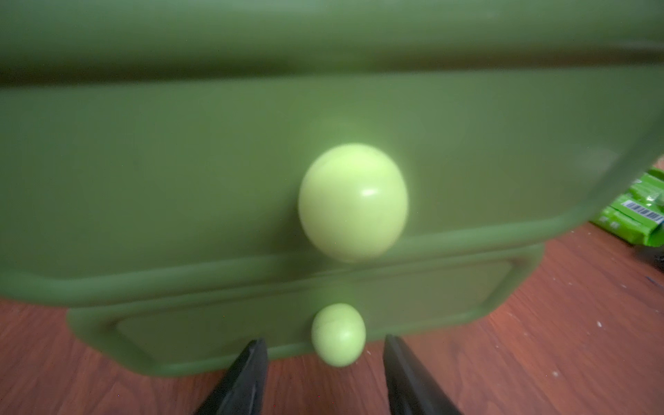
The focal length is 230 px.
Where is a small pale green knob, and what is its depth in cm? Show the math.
Location: (337, 327)
Endpoints: (311, 335), (365, 335)
Apparent size = 365 − 311 = 54 px
Physical size ≈ 2.1 cm
Depth = focal length × physical size ÷ apparent size = 230 × 2.1 ÷ 54 = 8.9 cm
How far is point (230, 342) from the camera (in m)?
0.101
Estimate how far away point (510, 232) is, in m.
0.077
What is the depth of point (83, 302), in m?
0.066
